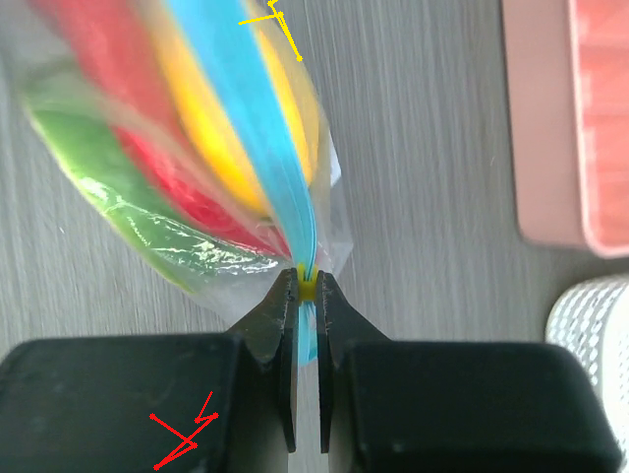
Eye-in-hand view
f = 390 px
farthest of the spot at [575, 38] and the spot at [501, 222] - The spot at [501, 222].
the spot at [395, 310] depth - 13.7 inches.
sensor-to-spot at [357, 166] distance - 13.4 inches.
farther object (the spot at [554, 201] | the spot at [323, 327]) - The spot at [554, 201].
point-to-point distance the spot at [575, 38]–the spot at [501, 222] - 6.4 inches.
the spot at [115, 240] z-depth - 11.4 inches.
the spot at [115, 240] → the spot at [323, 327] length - 9.9 inches.
